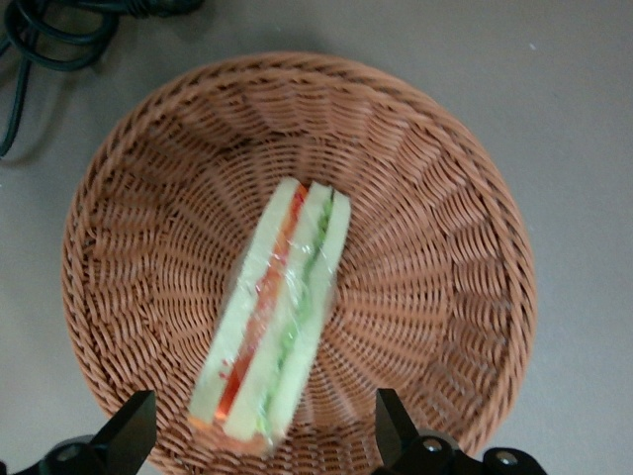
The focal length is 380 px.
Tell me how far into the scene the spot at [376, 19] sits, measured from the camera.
Around 24.8cm
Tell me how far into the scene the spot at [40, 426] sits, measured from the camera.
Around 33.7cm
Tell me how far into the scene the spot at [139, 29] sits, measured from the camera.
Around 26.9cm
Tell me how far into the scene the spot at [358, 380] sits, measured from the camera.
Around 27.5cm
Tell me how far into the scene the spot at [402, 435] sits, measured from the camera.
Around 11.2cm
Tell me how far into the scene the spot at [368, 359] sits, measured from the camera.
Around 27.0cm
